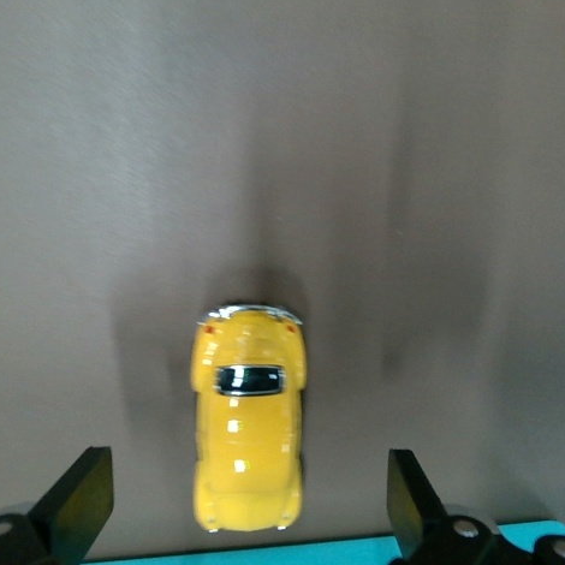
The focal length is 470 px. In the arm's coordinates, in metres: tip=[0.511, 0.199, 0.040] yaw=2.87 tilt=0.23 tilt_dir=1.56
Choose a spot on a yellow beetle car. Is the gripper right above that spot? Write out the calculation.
Yellow beetle car: pixel (249, 363)
Going straight down, the gripper lands at: (252, 437)
Error right in the image ≈ 0.000 m
Error up in the image ≈ 0.028 m
Image right, in the arm's axes = (cos(yaw), sin(yaw)) = (cos(2.87), sin(2.87)) = (-0.963, 0.268)
Image up, in the arm's axes = (-sin(yaw), cos(yaw)) = (-0.268, -0.963)
Move = error right × image right + error up × image up = 0.000 × (-0.963, 0.268) + 0.028 × (-0.268, -0.963) = (-0.008, -0.027) m
New position = tip + move = (0.511, 0.199) + (-0.008, -0.027) = (0.503, 0.172) m
Length of the move = √((-0.008)² + (-0.027)²) = 0.028 m
Lined up (within 0.02 m)? 0.028 ≥ 0.02, so no
